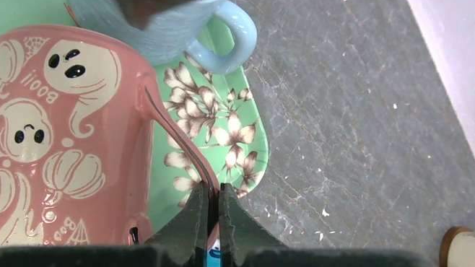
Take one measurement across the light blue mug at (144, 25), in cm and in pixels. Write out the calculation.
Real size ≈ 12.6 cm
Endpoints: (77, 21), (256, 33)
Size in pixels = √((256 - 77)² + (33 - 21)²) = 179 px
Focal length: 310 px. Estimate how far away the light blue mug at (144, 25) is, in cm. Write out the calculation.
Distance from the camera = focal length × real size / size in pixels = 310 × 12.6 / 179 = 21.8 cm
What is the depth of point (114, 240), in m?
0.139
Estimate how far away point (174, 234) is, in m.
0.084
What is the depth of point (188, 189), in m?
0.254
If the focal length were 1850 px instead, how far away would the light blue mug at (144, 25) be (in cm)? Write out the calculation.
Distance from the camera = focal length × real size / size in pixels = 1850 × 12.6 / 179 = 130.2 cm
